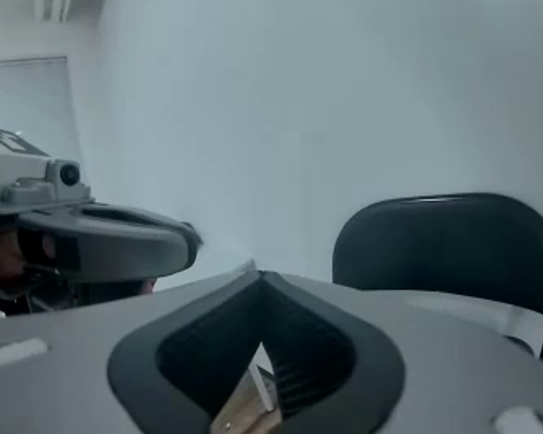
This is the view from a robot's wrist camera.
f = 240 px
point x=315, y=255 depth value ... 690 mm
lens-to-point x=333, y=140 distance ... 516 mm
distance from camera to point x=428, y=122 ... 372 mm
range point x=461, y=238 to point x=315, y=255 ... 373 mm
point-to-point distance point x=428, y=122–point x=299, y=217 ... 403 mm
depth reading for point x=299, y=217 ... 677 mm
